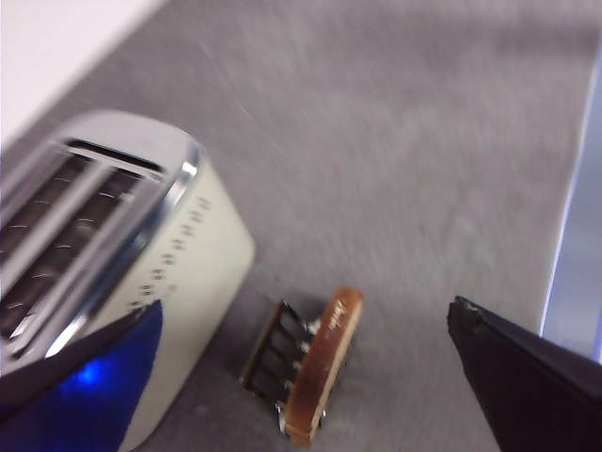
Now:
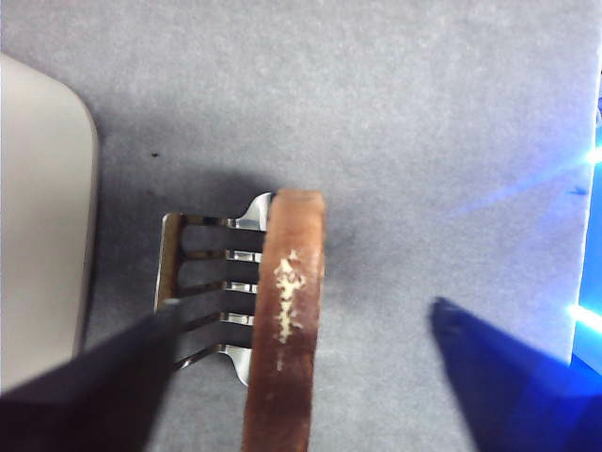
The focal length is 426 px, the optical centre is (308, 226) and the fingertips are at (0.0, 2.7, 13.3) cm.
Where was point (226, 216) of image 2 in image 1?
[305, 317]
